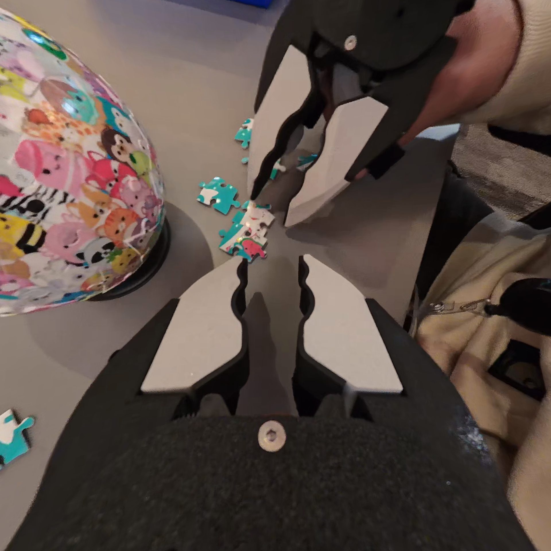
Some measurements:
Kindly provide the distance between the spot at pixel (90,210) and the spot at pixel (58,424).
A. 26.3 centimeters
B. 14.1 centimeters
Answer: B.
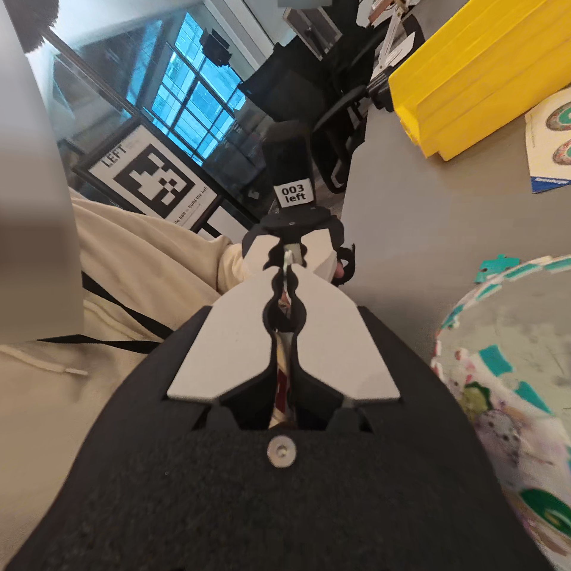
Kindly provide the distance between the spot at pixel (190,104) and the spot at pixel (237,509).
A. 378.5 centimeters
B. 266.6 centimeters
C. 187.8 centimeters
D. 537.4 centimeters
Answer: D.
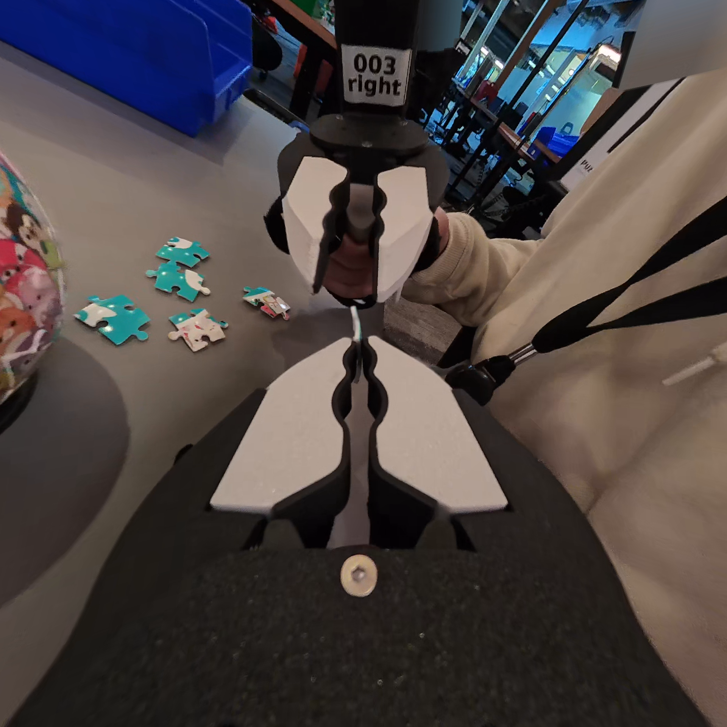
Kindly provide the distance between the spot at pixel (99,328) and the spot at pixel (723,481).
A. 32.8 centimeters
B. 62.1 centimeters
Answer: A.
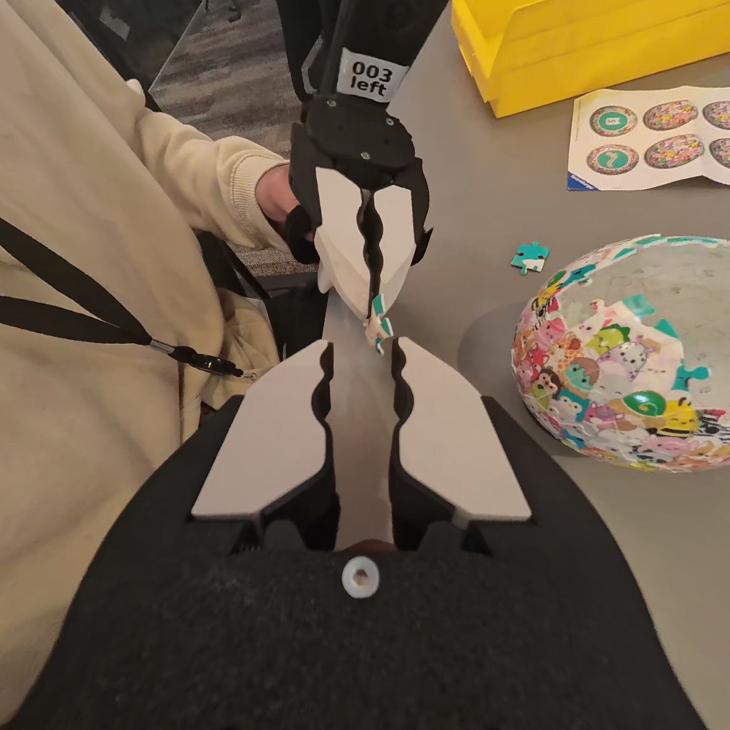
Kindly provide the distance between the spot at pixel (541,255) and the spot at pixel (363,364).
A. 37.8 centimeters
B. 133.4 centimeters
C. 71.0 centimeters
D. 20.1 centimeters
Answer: D.
